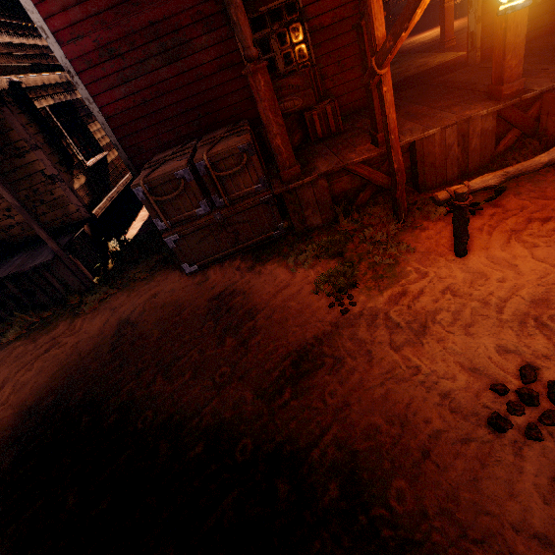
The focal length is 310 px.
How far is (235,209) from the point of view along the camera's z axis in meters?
5.47

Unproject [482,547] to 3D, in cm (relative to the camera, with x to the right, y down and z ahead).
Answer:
(129, 170, 192)

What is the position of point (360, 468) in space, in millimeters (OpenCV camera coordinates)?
(668, 1538, 2503)

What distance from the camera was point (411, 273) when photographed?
13.0 ft

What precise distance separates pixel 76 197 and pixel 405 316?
7.73 metres

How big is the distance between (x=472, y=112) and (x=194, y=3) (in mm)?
5344

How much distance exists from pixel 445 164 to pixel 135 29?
622cm

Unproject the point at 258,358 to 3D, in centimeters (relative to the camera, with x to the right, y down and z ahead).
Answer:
(-22, 97, 377)

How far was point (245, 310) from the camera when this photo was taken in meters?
4.59

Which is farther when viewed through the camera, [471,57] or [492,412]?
[471,57]

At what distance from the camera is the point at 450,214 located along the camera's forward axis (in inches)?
183

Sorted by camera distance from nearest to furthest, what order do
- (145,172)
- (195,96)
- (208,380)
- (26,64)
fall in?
1. (208,380)
2. (145,172)
3. (195,96)
4. (26,64)

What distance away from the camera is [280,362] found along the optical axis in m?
3.61

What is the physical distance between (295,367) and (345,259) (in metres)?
1.90

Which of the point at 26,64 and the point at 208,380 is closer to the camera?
the point at 208,380

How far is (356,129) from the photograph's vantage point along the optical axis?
6182 millimetres

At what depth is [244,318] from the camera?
4445 mm

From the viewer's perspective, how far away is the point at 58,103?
818 cm

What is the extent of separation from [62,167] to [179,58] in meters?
3.70

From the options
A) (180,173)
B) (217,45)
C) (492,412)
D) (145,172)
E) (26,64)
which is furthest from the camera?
(26,64)

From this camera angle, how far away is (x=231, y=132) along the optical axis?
558 centimetres

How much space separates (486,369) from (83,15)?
27.5 feet

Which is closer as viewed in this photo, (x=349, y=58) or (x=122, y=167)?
(x=349, y=58)
